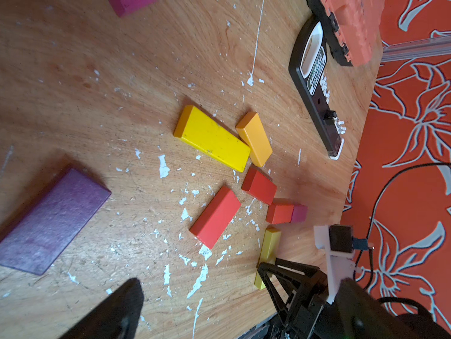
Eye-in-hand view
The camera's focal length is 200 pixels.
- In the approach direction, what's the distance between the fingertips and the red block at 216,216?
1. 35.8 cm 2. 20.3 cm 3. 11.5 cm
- 3.
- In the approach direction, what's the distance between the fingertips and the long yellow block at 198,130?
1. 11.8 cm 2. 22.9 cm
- 1.
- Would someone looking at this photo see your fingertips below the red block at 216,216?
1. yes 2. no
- 1.
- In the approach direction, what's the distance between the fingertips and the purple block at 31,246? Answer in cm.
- 2.4 cm
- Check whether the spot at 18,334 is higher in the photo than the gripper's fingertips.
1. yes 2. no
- 2.
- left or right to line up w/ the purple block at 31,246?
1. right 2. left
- 2.
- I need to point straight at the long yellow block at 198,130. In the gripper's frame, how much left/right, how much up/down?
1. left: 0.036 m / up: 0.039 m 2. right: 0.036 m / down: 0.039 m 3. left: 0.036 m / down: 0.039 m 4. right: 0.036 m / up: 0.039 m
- 1.
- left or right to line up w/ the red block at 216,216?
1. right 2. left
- 2.
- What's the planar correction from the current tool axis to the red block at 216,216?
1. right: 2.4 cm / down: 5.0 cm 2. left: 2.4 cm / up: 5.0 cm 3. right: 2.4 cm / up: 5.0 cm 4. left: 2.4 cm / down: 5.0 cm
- 4.
